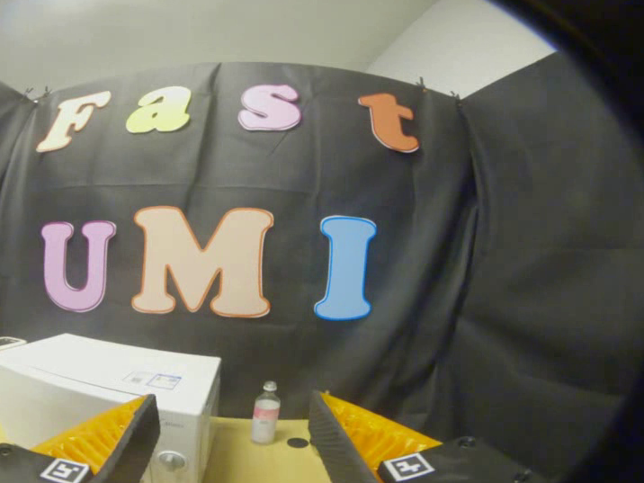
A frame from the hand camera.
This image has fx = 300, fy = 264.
What distance is the microwave oven at (x=104, y=401) from the camera at in cm?
~25.4 centimetres
Depth estimate for the small bottle at (x=265, y=412), please. I need it in cm.
~53.5 centimetres
When you look at this photo, can you tell me which of the two, point (x=232, y=372) or point (x=355, y=206), is positioned farther away from the camera that took it?
Point (x=355, y=206)
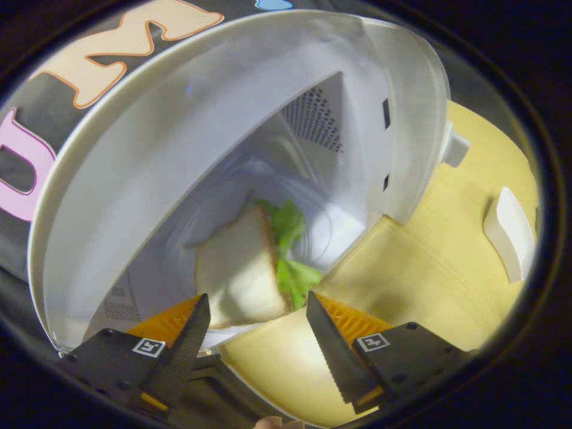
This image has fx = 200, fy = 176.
What distance is point (x=170, y=336) from the camera at in cm?
~6.6 centimetres
Depth estimate for point (x=155, y=262), please. I need it in cm.
~25.2 centimetres
When you look at this photo, can you tell me which of the two, point (x=174, y=354) or point (x=356, y=287), is positioned farther away from the camera that took it?
Point (x=356, y=287)
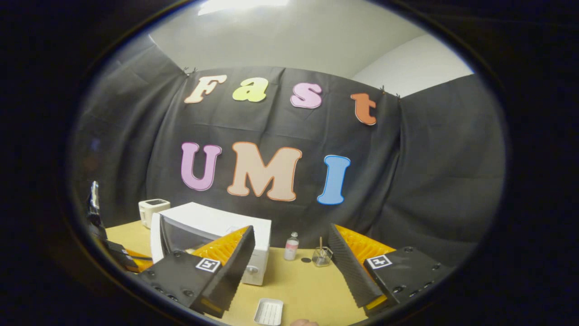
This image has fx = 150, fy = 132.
What distance is the microwave at (x=212, y=226) from the camera at in cm?
~41.6 centimetres
Depth estimate for point (x=260, y=59), please. I need it in cm.
~125.9 centimetres
